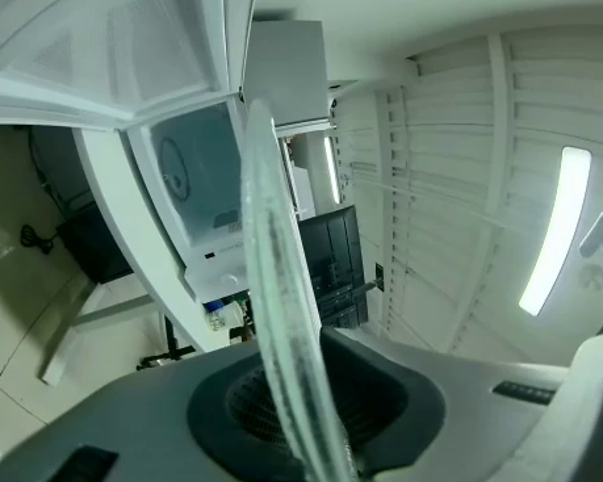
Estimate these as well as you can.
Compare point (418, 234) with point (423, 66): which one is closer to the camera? Point (423, 66).
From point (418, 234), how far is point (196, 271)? 2.83 m.
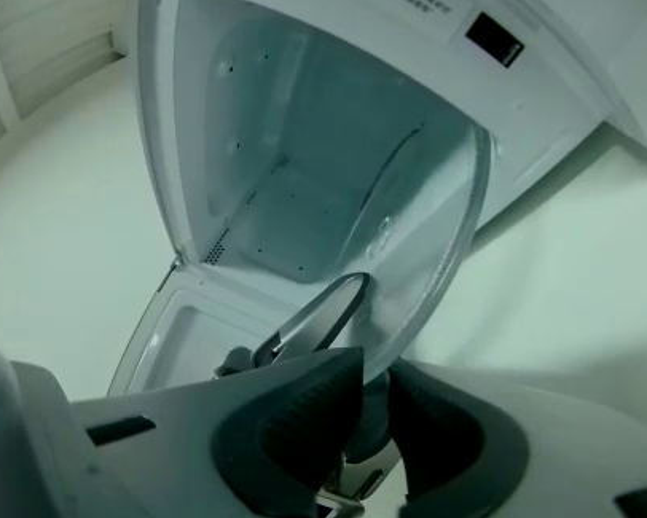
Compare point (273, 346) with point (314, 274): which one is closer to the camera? Point (273, 346).
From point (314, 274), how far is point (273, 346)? 0.19 m.
